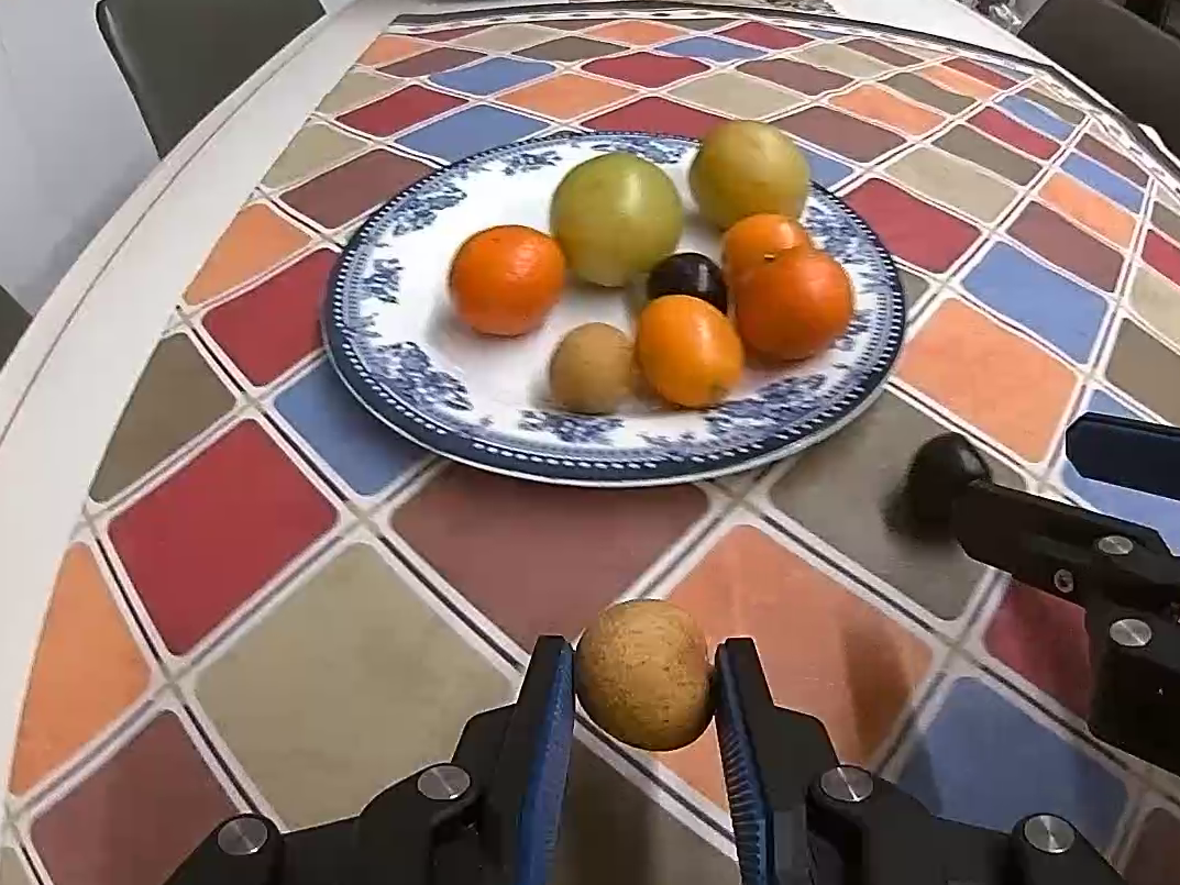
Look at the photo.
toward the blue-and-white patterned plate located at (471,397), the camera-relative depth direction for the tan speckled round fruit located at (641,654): farther
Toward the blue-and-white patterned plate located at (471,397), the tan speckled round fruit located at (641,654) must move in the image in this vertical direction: up.
